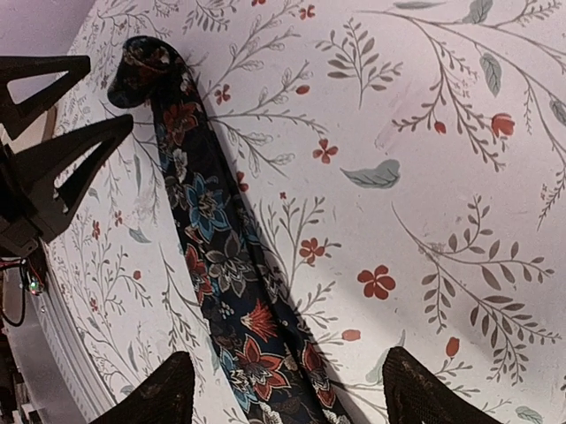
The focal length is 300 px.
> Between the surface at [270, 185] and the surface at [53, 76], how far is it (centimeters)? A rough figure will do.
Approx. 55 cm
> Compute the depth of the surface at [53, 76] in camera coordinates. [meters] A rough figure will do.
Approx. 0.42 m
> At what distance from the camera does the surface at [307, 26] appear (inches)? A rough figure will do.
Approx. 6 in
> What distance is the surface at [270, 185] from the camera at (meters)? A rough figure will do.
Approx. 0.16 m
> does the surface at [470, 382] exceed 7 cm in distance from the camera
Yes
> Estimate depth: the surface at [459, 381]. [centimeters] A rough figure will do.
Approx. 11 cm
